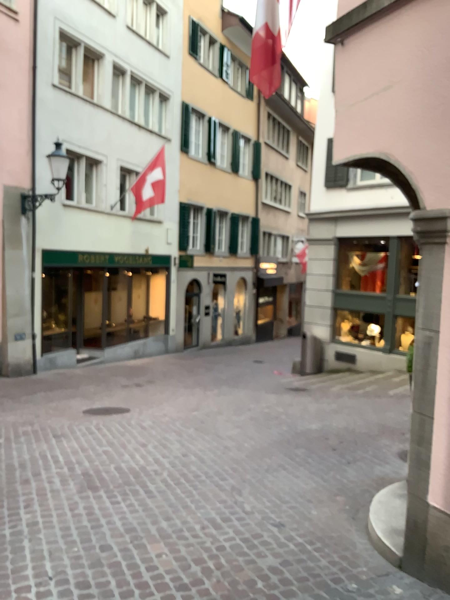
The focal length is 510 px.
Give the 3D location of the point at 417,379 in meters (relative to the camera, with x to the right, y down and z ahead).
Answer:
(1.17, 0.50, 3.12)

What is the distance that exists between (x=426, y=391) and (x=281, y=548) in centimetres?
146

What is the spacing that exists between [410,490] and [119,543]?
75.7 inches

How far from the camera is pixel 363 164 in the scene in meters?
3.51

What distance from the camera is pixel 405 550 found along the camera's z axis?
3240 millimetres

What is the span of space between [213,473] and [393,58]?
369cm

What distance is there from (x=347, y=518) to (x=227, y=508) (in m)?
0.93

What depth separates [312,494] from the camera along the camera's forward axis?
4.37 meters

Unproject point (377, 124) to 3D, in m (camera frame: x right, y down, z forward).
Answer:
(1.02, -1.17, 3.42)

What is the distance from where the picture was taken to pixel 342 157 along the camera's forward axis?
3.67m

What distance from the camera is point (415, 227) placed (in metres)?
3.02

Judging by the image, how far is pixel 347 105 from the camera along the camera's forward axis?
374cm

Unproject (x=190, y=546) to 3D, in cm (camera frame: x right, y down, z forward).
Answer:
(-24, 166, 340)

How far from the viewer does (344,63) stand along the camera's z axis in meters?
3.79

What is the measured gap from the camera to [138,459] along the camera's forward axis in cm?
497

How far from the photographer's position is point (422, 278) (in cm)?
300

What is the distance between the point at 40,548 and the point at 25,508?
59cm
